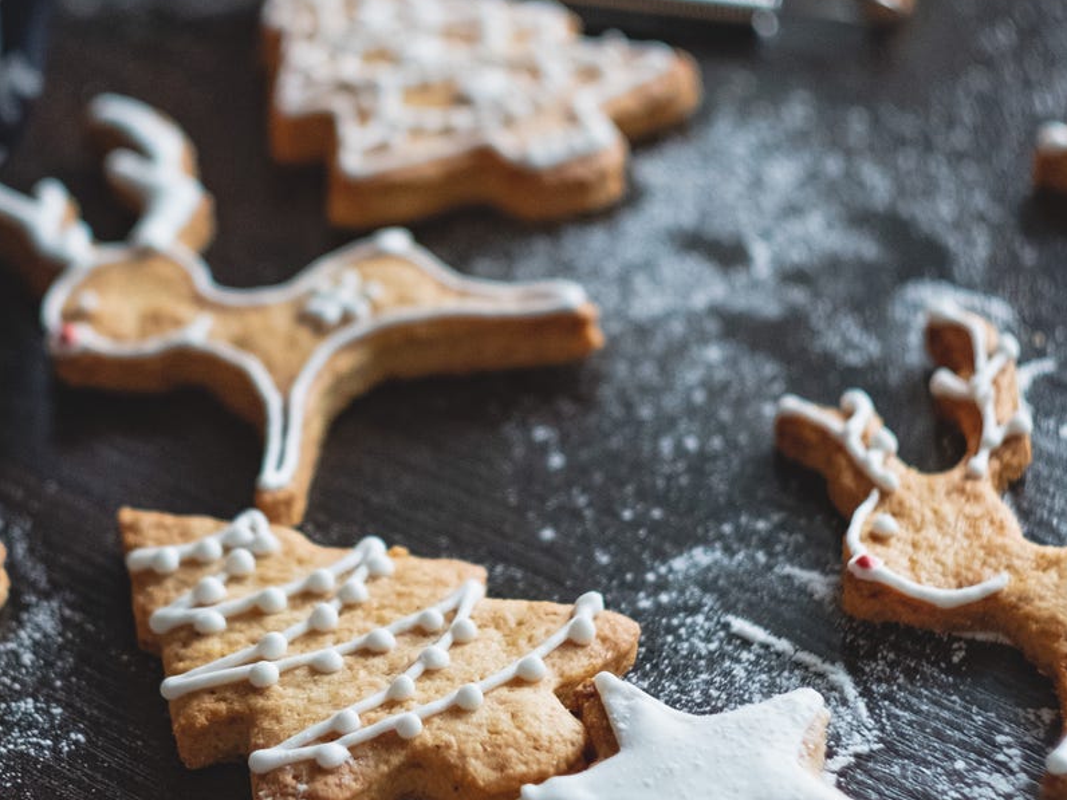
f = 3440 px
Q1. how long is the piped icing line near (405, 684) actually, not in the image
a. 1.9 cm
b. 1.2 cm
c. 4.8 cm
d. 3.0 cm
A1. c.

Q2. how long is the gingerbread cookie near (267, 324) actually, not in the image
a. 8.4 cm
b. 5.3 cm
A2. a.

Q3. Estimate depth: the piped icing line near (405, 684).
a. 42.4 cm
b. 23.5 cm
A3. a.

